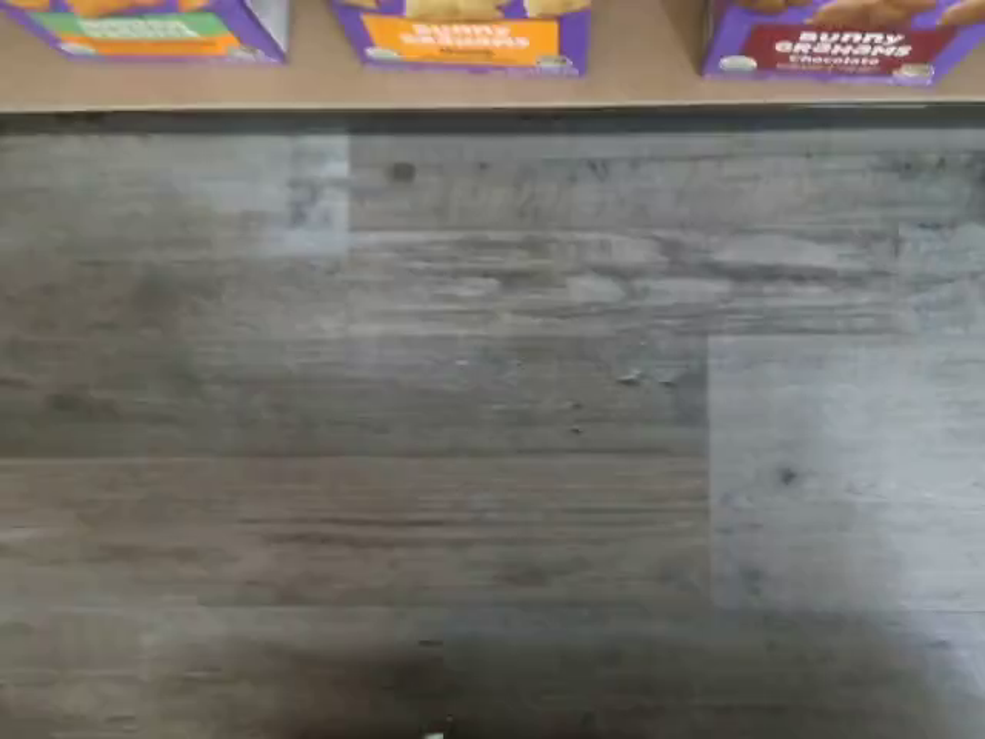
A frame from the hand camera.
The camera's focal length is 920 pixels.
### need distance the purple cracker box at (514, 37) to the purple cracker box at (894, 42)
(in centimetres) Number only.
20.3

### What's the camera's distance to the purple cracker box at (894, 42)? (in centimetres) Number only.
49.7

